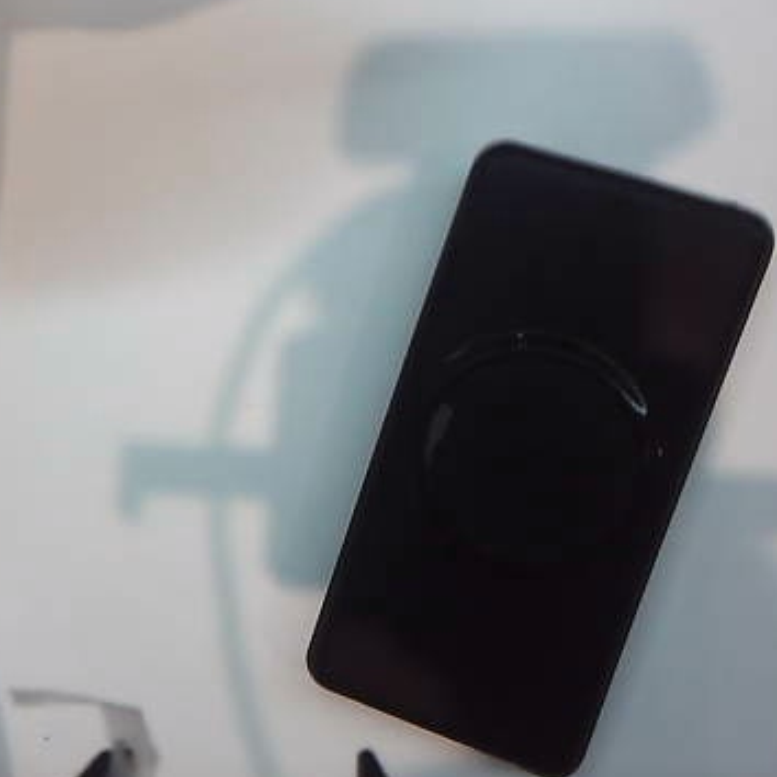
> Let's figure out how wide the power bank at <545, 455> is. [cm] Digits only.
7.1
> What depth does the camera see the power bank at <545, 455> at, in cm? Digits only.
23.4
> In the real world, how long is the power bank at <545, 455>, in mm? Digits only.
142
